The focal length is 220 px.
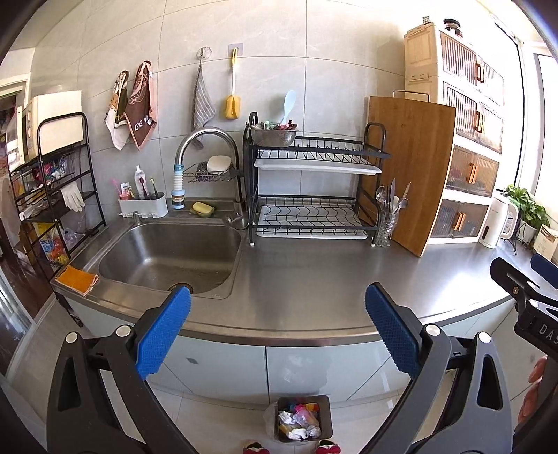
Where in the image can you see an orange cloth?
(77, 279)

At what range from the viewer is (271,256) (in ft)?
2.03

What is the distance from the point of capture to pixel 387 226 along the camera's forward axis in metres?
0.63

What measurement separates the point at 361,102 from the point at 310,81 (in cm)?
20.2

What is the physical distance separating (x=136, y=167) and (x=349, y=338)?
0.95m

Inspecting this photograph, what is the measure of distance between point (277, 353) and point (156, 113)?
931 millimetres

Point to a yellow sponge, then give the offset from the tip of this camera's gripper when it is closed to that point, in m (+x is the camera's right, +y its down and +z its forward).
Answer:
(202, 208), offset (-0.307, -0.105, 0.691)

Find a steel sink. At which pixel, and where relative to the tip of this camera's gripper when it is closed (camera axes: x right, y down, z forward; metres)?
(167, 255), offset (-0.505, 0.099, 0.745)

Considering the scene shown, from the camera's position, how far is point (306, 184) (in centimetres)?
83.7

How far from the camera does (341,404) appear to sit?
76.4 centimetres

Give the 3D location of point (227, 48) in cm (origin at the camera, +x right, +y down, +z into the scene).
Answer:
(-19.2, -65.0, 57.4)

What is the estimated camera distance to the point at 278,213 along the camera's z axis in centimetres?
78.0

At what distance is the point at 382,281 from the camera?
52.5 cm

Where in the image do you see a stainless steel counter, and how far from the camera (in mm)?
(314, 279), 538 mm

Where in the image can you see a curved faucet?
[205,131]

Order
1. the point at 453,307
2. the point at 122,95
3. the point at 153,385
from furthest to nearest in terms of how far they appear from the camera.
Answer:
the point at 153,385
the point at 122,95
the point at 453,307

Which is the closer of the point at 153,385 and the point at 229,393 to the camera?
the point at 229,393

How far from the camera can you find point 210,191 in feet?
2.82

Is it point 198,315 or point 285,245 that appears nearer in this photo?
point 198,315

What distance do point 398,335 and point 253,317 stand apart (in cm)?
40.0

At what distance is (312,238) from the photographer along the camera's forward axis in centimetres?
70.5

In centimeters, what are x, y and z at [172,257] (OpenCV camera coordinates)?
(-48.5, 14.5, 87.9)
